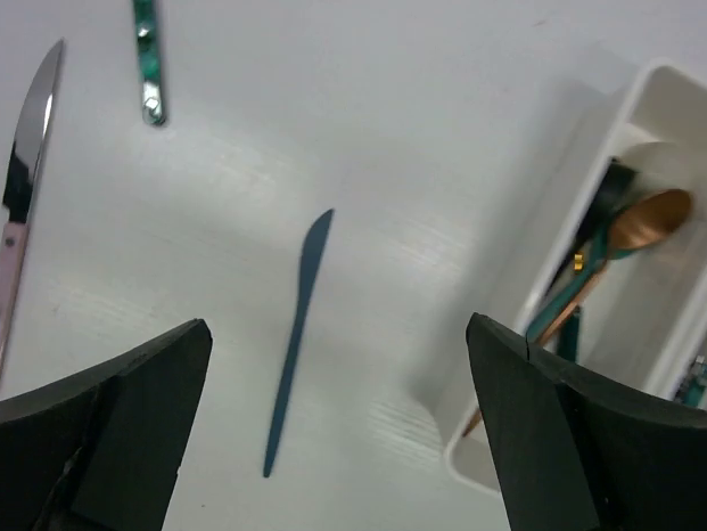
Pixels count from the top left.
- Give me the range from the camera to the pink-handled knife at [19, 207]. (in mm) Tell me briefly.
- The depth of the pink-handled knife at [19, 207] is 286 mm.
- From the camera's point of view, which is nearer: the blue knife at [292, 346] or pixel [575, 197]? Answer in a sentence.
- Between the blue knife at [292, 346] and pixel [575, 197], the lens is nearest to pixel [575, 197].
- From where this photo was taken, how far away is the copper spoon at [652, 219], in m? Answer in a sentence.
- In this image, the depth of the copper spoon at [652, 219] is roughly 0.285 m.
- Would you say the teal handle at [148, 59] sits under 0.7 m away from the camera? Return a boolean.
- True
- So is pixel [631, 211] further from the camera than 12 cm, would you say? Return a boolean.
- True
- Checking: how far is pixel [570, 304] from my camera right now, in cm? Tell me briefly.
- The camera is separated from pixel [570, 304] by 29.3 cm.
